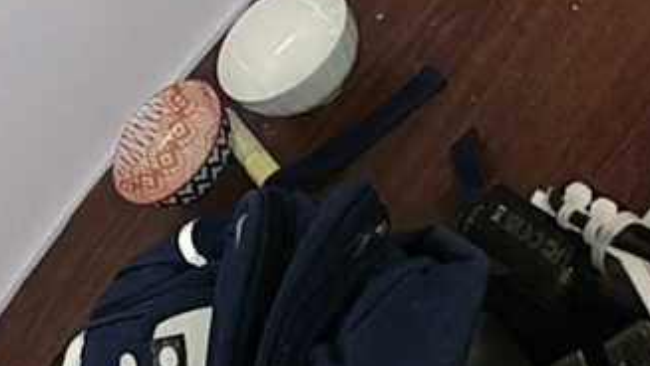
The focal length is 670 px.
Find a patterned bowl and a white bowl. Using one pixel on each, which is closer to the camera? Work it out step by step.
Patterned bowl: at (167, 128), depth ≈ 58.2 cm
White bowl: at (287, 56), depth ≈ 51.6 cm
Depths: 51.6 < 58.2
Closer to the camera: white bowl
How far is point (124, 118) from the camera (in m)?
0.664
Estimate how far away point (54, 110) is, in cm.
60.9
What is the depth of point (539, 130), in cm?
45.1
